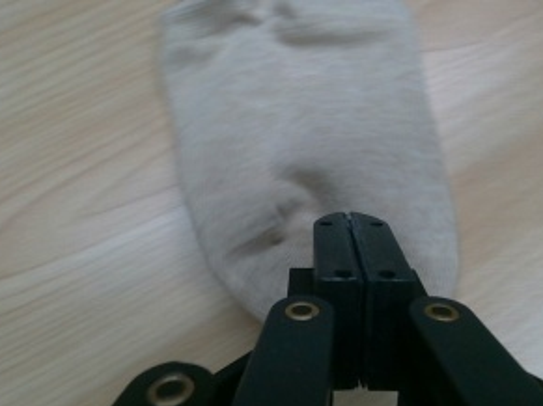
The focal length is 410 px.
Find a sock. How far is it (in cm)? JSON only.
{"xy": [306, 135], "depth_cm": 11.8}
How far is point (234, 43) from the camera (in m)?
0.14
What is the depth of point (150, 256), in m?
0.12
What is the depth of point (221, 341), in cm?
11.6
